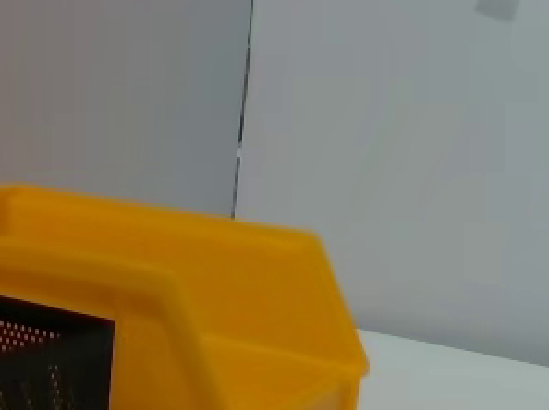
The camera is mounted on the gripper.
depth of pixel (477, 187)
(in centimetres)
86.3 centimetres.
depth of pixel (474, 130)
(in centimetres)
85.9 centimetres.
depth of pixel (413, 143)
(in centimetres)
87.8 centimetres.
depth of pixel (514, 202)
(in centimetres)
85.4 centimetres.
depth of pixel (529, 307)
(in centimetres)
85.8 centimetres.
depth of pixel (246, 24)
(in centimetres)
90.8 centimetres.
